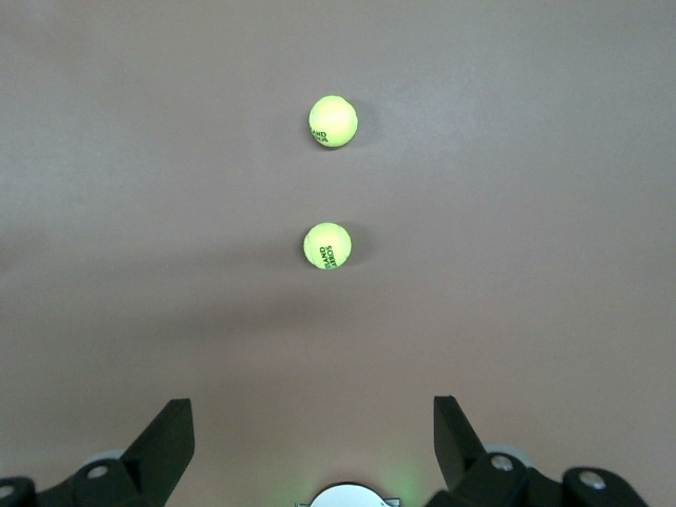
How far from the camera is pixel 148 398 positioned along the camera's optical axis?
27.18 inches

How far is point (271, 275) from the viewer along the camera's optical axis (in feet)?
2.113

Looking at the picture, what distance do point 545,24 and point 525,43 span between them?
0.116 ft

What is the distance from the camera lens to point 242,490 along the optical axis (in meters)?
0.724

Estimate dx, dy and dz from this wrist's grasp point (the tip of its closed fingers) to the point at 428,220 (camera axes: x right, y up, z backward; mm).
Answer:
(144, 113, -457)

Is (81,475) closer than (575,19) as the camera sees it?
Yes

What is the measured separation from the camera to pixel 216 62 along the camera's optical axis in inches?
22.97

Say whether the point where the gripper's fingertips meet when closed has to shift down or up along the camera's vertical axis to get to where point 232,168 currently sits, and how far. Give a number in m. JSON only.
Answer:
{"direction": "up", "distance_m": 0.190}

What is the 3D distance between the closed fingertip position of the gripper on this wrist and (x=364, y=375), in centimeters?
53.1

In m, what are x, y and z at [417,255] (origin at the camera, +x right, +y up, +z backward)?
(0.119, 0.000, -0.632)

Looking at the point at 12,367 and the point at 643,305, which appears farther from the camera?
the point at 12,367

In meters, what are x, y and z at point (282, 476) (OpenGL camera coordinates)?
(-0.103, -0.392, -0.717)

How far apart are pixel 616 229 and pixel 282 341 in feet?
1.793

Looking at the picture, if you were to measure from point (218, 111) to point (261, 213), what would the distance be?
16.1 cm

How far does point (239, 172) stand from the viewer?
2.013 feet

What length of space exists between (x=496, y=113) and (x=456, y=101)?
0.199 ft

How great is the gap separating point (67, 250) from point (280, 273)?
34.2 cm

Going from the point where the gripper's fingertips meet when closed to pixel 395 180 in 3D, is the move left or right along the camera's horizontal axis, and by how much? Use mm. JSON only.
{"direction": "right", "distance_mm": 93}

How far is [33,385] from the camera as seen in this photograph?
2.265ft

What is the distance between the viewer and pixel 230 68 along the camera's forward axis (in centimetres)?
58.4

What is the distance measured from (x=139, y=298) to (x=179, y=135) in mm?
266

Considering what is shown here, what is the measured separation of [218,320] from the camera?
0.660 m

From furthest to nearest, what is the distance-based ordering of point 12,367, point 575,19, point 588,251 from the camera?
point 12,367 → point 588,251 → point 575,19

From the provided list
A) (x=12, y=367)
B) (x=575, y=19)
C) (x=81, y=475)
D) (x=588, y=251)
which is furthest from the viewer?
(x=12, y=367)

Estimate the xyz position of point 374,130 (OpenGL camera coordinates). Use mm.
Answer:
(49, 183, -598)

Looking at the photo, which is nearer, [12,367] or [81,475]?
[81,475]

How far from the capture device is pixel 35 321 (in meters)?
0.667
